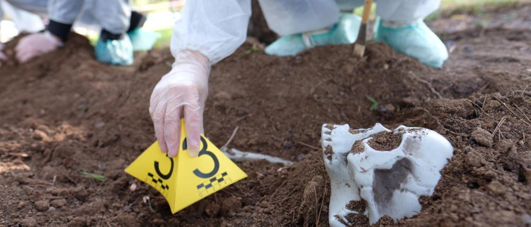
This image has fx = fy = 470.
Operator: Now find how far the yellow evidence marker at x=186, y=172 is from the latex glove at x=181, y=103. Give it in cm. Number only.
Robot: 11.1
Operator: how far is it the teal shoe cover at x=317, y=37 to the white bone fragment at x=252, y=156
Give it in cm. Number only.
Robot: 41.3
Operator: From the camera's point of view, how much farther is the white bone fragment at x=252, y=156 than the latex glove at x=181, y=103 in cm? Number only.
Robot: 11.7
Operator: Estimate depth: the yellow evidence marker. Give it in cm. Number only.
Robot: 70.6
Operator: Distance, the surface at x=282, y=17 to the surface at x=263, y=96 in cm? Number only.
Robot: 21.9
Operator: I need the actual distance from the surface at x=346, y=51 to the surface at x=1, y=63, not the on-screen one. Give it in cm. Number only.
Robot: 99.5
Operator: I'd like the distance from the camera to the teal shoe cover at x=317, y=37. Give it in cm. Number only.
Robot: 113.2
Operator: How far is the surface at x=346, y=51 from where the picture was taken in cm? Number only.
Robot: 99.0
